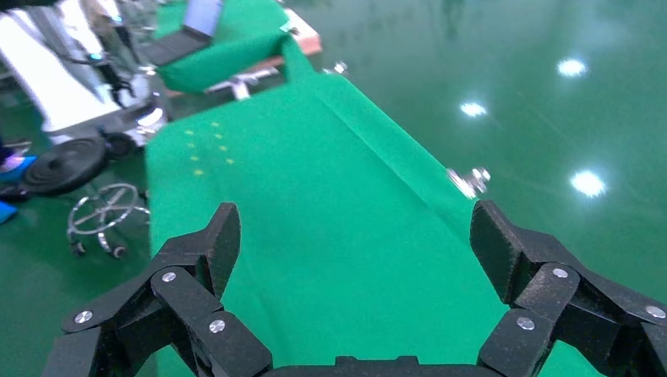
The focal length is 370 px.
Relative to the camera, the surface at (461, 190) sits at a depth of 66.2 cm.
The camera sees the surface at (433, 336) at a depth of 49.3 cm.
A straight line from the surface at (285, 121) to the surface at (422, 199) would be 43.5 cm long.
The camera depth at the surface at (25, 149) is 220.4 cm.
The surface at (450, 301) sits 52.1 cm from the camera.
Between the surface at (422, 199) and the surface at (285, 121), the more distant from the lens is the surface at (285, 121).
